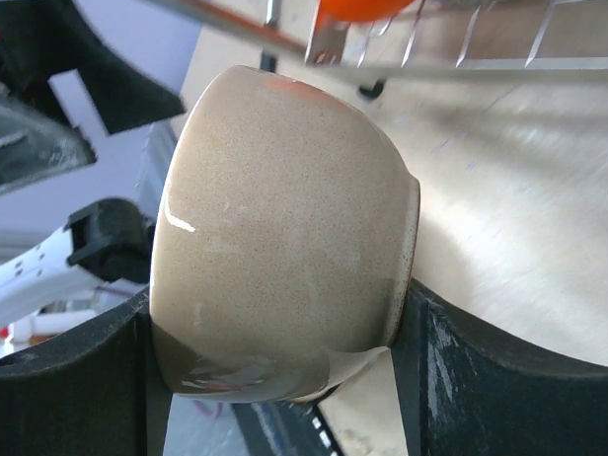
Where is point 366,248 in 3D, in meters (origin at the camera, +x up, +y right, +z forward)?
(-0.005, 0.016, 0.109)

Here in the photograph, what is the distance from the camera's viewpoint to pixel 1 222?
68.7 cm

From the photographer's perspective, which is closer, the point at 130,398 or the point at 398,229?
the point at 130,398

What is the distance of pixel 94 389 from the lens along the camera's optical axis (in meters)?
0.071

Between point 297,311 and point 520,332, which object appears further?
point 520,332

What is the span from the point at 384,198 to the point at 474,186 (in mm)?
180

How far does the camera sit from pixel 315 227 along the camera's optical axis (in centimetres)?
10.4

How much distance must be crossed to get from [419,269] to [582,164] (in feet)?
0.376

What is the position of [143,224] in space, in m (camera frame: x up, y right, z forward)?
(0.004, -0.182, 0.480)

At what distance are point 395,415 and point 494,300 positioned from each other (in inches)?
4.46

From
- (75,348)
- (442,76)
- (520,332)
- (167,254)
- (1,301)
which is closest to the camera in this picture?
(75,348)

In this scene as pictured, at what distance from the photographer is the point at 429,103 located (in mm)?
299

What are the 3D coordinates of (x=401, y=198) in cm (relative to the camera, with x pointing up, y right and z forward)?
(0.8, 2.6, 11.6)

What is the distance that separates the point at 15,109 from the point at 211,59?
0.410 m

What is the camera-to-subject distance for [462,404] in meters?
0.080

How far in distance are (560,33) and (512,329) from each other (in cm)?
16.5

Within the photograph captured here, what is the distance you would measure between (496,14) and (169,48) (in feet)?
1.703

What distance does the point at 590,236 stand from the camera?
0.218 metres

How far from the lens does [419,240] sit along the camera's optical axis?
298mm

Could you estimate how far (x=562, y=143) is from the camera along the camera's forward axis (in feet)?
0.760

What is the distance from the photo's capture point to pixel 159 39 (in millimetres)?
632

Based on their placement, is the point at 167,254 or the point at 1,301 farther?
the point at 1,301

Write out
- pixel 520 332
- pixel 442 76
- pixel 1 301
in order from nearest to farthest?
pixel 520 332 → pixel 442 76 → pixel 1 301
